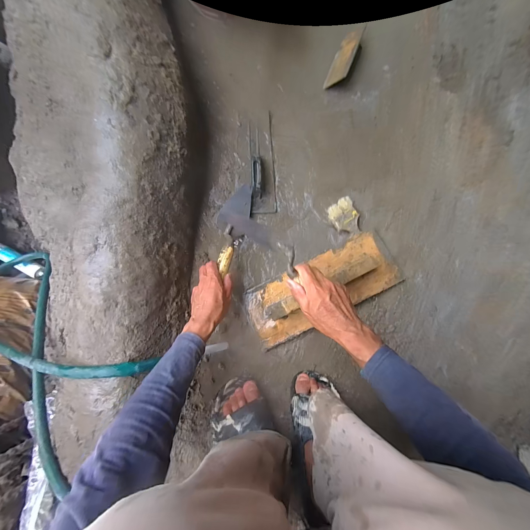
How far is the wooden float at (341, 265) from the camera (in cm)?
62.3
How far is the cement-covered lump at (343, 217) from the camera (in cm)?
68.0
